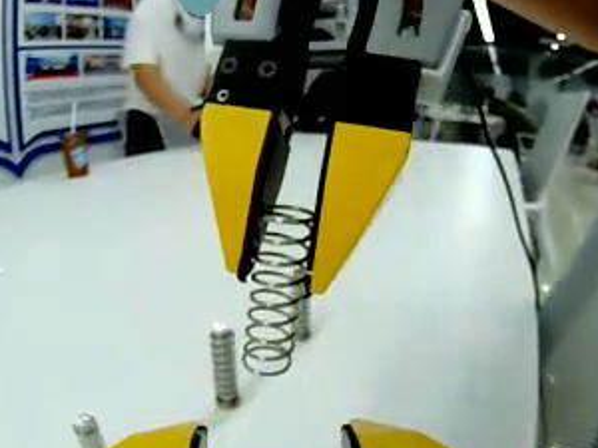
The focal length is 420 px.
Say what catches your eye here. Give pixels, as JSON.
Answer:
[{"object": "spring", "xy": [276, 307]}]

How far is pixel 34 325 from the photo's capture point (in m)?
0.321

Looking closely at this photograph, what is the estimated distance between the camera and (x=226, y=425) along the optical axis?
0.764ft

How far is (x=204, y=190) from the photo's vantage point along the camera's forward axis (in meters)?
0.823

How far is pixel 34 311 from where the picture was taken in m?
0.344

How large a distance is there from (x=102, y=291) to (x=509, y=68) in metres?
4.856

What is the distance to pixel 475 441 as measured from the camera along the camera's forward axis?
0.215m

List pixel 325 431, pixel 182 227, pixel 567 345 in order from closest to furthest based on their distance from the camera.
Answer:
pixel 325 431 → pixel 567 345 → pixel 182 227

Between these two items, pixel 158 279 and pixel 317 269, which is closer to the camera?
pixel 317 269

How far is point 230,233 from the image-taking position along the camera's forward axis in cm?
11.1

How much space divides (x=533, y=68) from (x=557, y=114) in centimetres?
367.3

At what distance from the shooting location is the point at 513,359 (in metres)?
0.290

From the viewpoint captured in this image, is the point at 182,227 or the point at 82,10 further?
the point at 82,10

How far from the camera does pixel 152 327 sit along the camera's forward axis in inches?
13.24

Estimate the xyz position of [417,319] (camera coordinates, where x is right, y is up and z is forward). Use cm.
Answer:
(10.5, -8.4, 35.6)

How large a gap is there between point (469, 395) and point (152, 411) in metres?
0.211

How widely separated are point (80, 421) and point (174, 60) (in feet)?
4.689

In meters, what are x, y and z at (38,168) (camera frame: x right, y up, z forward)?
(-1.491, 0.330, 2.092)
